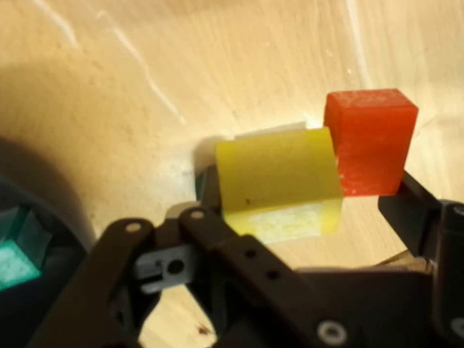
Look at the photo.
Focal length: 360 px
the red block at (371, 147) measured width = 3.0 centimetres
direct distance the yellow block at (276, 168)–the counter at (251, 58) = 11.3 centimetres
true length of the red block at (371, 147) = 4.3 centimetres
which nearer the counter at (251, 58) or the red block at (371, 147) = the red block
